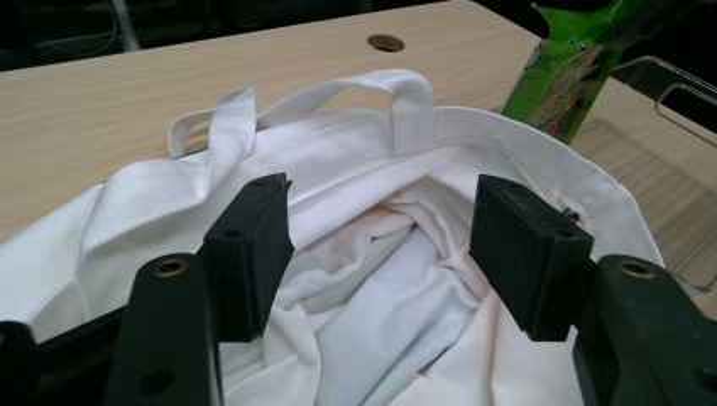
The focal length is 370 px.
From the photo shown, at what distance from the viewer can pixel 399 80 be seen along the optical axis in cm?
18.6

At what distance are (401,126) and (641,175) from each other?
301 mm

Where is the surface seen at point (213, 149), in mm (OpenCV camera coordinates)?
(-67, -25, 170)

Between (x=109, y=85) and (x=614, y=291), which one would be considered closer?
(x=614, y=291)

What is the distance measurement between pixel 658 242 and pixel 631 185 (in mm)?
69

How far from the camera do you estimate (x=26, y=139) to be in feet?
0.94

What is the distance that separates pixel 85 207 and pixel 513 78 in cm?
46.0

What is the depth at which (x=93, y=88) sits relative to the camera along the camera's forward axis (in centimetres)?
33.6

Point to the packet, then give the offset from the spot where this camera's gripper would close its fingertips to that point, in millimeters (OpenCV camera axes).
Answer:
(567,76), offset (118, -79, 111)

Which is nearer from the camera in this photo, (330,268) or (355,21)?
(330,268)

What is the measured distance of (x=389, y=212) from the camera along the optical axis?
0.830 ft

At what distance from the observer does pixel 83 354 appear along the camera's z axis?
6.5 cm

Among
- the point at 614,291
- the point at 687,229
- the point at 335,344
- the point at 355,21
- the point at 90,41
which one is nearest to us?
the point at 614,291

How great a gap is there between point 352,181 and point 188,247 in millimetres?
94

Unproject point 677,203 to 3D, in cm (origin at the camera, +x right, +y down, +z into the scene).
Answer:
(29.7, 0.1, 33.9)

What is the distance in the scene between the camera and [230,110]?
0.700ft

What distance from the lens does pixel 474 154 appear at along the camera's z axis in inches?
8.95

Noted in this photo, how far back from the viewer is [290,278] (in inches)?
8.17
